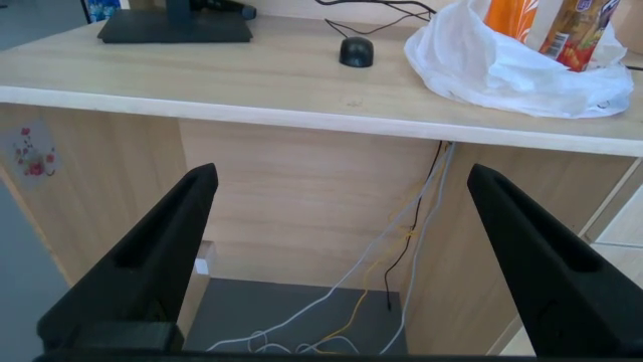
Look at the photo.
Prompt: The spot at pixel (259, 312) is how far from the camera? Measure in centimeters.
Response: Maybe 117.1 centimeters.

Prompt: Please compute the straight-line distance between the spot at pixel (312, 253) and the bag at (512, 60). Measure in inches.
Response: 37.5 inches

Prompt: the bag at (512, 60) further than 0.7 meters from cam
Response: Nope

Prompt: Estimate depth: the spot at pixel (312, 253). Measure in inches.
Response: Approximately 46.0 inches.

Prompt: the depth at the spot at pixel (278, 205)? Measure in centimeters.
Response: About 103.8 centimeters.

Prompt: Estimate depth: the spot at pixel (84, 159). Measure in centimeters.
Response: About 56.1 centimeters.

